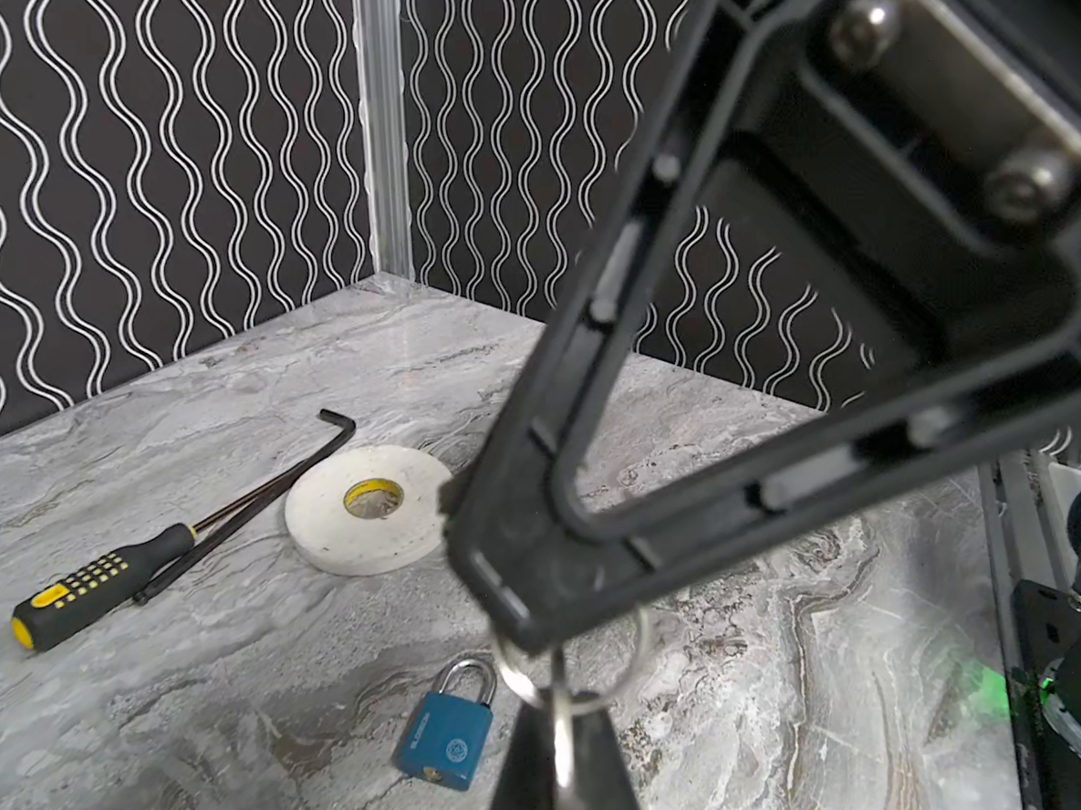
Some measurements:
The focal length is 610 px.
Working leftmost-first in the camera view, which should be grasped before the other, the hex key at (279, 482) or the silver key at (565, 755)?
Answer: the hex key
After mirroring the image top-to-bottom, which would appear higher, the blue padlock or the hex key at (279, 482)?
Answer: the blue padlock
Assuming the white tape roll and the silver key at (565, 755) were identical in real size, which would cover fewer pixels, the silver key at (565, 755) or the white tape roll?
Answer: the white tape roll
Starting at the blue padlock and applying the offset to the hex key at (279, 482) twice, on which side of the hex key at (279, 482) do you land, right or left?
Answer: left
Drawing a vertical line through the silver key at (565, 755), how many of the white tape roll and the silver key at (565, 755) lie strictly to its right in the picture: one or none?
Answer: none
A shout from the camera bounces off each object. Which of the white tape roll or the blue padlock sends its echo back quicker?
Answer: the blue padlock
